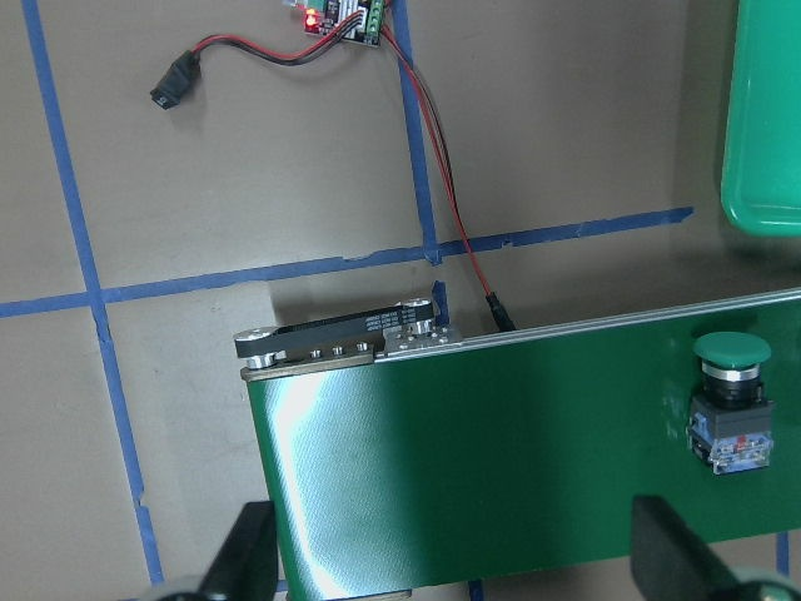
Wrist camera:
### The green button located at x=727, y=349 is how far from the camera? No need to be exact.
The distance between the lens and the green button located at x=727, y=349 is 0.33 m.

